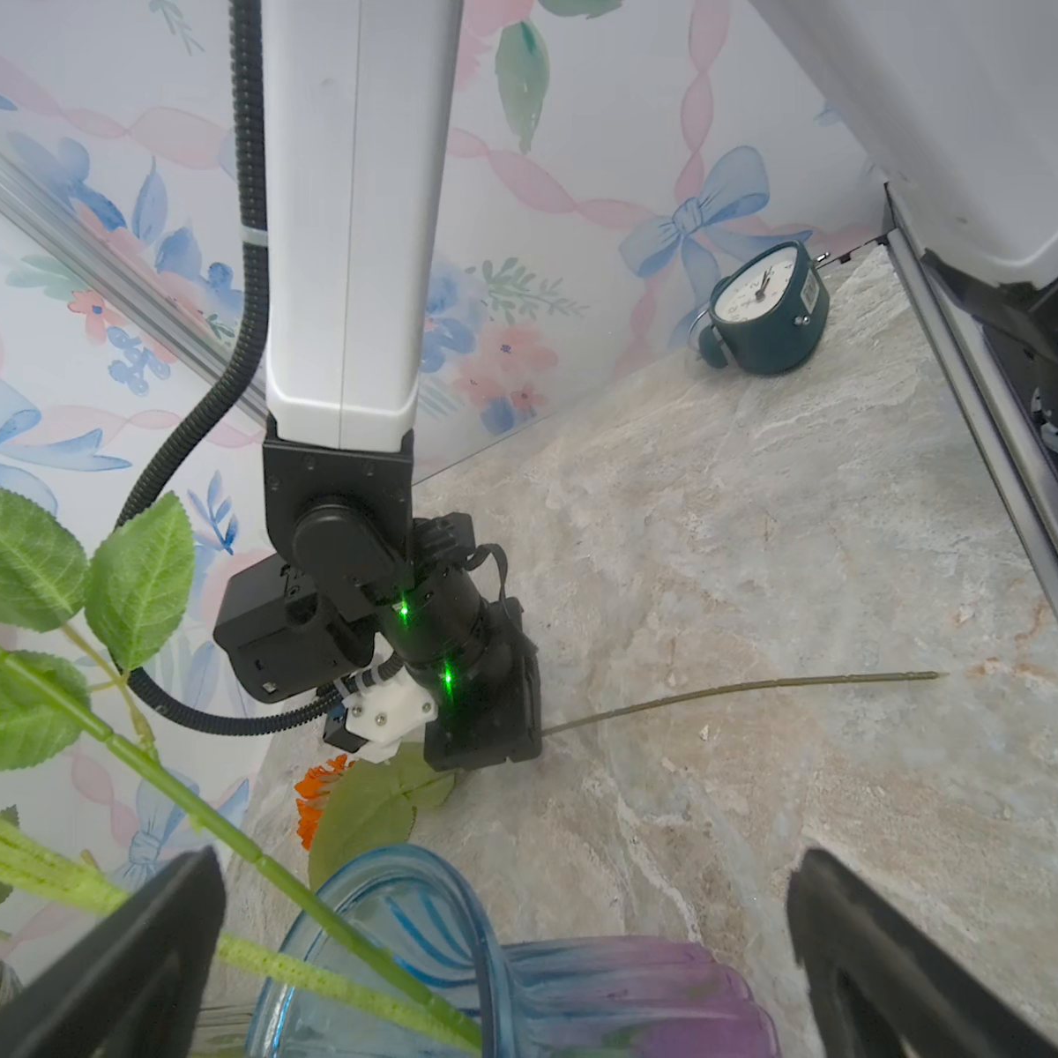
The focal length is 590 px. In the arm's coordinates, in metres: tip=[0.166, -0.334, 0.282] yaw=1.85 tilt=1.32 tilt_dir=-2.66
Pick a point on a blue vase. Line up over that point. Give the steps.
Blue vase: pixel (368, 905)
Spot straight below the gripper: (911, 1052)
Gap right in the picture ≈ -0.105 m
Gap up in the picture ≈ 0.026 m
Picture right, in the arm's axes = (cos(yaw), sin(yaw)) = (cos(1.85), sin(1.85)) = (-0.276, 0.961)
Picture up, in the arm's axes = (-sin(yaw), cos(yaw)) = (-0.961, -0.276)
Move = gap right × picture right + gap up × picture up = -0.105 × (-0.276, 0.961) + 0.026 × (-0.961, -0.276) = (0.004, -0.108) m
New position = tip + move = (0.166, -0.334) + (0.004, -0.108) = (0.170, -0.442) m
Length of the move = √(0.004² + (-0.108)²) = 0.108 m
Lined up to begin with (within 0.02 m)? 0.108 ≥ 0.02, so no
